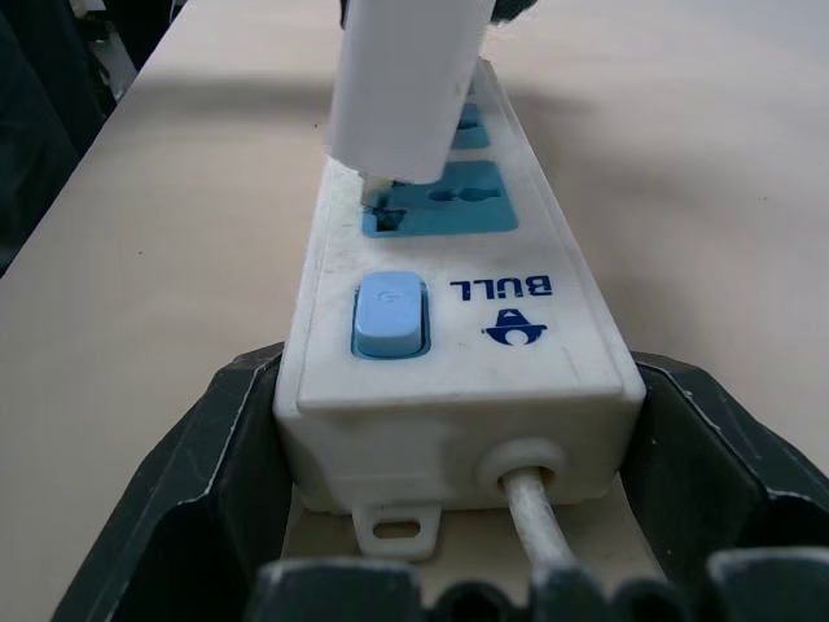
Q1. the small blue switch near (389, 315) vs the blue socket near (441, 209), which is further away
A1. The blue socket.

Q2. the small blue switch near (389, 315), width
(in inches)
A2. ~0.4 in.

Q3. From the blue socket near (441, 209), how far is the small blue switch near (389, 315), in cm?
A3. ~3.8 cm.

